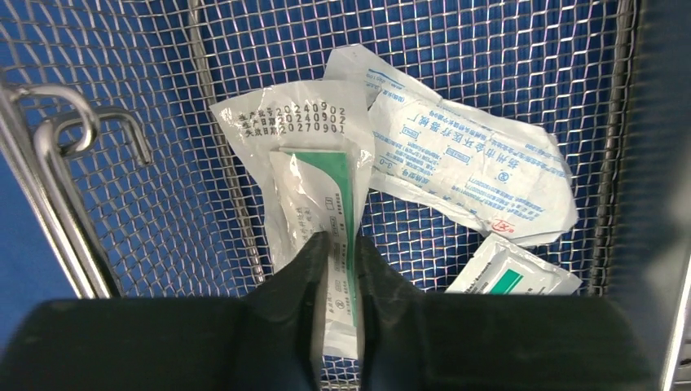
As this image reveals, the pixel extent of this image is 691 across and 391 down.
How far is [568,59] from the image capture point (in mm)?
128

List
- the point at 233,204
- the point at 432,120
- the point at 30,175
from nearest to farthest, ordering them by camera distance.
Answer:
the point at 30,175 → the point at 432,120 → the point at 233,204

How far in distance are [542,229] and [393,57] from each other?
3.51 inches

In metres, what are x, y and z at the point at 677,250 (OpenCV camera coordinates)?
(0.103, 0.016, 0.107)

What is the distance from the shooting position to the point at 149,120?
5.56 inches

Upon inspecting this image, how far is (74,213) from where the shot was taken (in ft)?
0.290

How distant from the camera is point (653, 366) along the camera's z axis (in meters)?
0.122

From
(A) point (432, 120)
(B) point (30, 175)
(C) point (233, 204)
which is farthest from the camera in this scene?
(C) point (233, 204)

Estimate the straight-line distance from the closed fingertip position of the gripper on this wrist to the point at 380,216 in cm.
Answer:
2.1

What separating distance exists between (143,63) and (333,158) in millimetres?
83

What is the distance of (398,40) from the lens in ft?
0.422

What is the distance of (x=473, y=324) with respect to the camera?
0.033m

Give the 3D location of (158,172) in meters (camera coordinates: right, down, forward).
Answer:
(-0.078, -0.011, 0.146)

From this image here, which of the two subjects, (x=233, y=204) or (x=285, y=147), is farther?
(x=233, y=204)

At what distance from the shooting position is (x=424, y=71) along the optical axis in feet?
0.434

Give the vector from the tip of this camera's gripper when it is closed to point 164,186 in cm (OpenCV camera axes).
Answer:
(-7.5, -2.2, 0.0)

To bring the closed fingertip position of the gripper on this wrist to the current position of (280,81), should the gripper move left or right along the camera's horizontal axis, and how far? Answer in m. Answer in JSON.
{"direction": "left", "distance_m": 0.023}

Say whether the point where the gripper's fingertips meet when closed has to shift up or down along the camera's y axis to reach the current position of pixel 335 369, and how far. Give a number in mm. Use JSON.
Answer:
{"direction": "down", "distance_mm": 76}

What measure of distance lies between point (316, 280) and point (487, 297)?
63mm

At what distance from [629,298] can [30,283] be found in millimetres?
282

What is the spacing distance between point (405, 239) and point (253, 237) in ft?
0.227

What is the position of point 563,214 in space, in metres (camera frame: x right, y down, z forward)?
(0.085, 0.007, 0.136)

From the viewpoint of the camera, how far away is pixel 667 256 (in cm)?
11.3

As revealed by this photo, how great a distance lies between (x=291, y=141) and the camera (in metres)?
0.127

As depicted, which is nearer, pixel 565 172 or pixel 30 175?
pixel 30 175

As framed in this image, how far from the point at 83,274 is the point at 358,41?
114 mm
